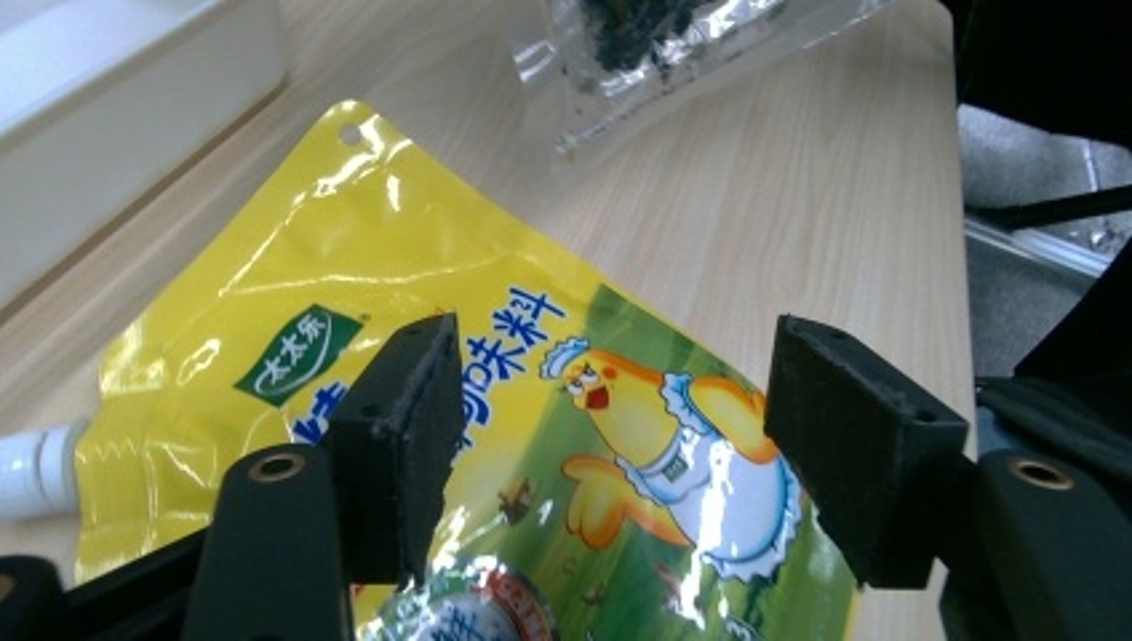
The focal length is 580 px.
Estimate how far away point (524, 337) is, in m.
0.166
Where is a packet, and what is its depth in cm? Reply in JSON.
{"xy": [626, 530], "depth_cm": 13.8}
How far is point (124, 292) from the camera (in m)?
0.177
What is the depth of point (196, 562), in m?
0.064
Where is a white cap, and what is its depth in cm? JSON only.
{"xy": [36, 452], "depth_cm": 13.1}
